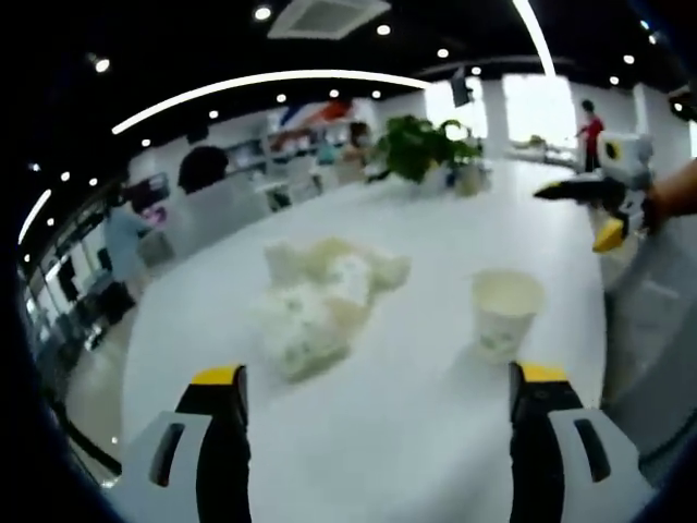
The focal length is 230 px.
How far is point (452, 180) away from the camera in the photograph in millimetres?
793

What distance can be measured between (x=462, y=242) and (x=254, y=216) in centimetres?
95.1

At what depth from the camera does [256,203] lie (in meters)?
0.995

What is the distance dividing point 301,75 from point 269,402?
14.751 ft

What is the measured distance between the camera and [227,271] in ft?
1.805

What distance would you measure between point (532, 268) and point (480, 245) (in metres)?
0.121

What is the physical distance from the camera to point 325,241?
401 millimetres

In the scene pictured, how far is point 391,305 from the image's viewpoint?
0.326 metres

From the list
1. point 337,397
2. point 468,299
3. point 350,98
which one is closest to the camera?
point 337,397

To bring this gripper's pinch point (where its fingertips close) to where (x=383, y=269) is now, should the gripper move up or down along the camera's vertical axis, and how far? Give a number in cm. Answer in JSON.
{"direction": "up", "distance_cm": 4.8}

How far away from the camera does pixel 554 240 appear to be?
1.276 feet

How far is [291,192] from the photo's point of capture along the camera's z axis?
2647 mm

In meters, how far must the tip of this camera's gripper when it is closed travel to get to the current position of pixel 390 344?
0.147

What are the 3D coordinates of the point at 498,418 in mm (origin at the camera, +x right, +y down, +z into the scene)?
(113, 136, 154)

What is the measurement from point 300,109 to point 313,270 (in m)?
5.863

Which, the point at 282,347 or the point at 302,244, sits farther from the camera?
the point at 302,244

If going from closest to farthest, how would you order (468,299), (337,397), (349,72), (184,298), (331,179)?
(337,397) → (468,299) → (184,298) → (331,179) → (349,72)

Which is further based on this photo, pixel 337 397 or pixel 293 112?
pixel 293 112

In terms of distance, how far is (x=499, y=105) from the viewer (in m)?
3.742

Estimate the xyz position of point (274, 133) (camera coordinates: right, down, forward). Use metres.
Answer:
(-2.239, -3.070, 4.319)

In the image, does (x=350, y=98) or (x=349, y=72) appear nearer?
(x=349, y=72)

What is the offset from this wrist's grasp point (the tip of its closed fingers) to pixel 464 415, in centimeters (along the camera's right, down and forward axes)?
(8.6, 8.4, 4.4)

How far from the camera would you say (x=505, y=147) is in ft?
13.828

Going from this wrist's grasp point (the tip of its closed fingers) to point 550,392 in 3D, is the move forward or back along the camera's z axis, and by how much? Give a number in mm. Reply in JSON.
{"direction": "back", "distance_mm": 64}

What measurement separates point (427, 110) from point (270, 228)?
19.703ft

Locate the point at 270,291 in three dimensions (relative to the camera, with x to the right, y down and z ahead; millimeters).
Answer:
(-197, 45, 416)

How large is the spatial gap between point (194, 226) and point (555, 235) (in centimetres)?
129.9
